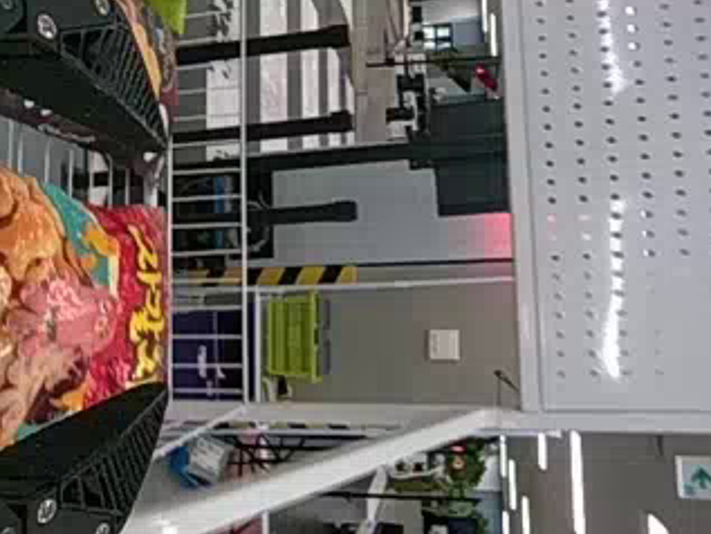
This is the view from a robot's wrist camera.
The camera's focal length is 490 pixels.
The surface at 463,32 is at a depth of 888.2 cm.
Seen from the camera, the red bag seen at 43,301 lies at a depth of 27.1 cm.
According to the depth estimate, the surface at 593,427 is 39.1 cm from the camera.
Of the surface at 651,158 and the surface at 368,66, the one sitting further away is the surface at 368,66.
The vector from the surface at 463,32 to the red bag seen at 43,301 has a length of 987.4 cm.
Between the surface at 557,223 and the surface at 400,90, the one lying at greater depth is the surface at 400,90.
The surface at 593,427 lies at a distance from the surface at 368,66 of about 693.7 cm.
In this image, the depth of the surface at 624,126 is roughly 40.3 cm.
